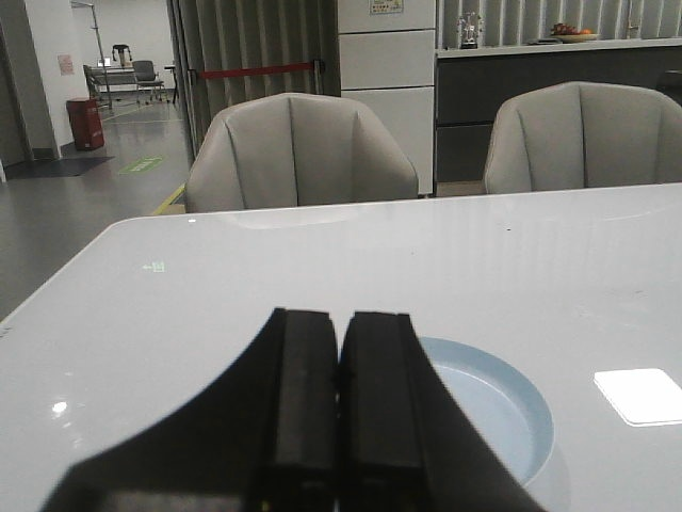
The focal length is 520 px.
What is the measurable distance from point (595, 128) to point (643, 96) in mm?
110

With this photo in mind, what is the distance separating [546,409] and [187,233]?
1.979ft

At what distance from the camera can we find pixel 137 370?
0.470 m

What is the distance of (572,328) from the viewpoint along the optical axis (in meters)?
0.497

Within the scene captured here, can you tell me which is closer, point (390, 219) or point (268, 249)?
point (268, 249)

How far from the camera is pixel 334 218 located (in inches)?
33.47

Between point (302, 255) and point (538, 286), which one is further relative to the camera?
point (302, 255)

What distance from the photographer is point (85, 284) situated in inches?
25.88

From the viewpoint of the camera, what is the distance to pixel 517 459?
34.8 cm

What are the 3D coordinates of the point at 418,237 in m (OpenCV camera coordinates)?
(0.109, 0.007, 0.746)

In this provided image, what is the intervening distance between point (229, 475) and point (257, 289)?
0.559 m

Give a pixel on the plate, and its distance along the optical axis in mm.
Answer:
[502, 411], 394 mm

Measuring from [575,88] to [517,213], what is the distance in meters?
0.471

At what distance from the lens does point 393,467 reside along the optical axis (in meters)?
0.071

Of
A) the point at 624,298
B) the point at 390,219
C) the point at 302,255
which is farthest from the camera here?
the point at 390,219

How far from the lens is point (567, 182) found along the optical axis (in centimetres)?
110.0

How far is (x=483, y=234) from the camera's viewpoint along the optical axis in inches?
29.34

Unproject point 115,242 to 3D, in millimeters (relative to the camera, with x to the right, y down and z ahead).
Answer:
(-342, 16, 795)
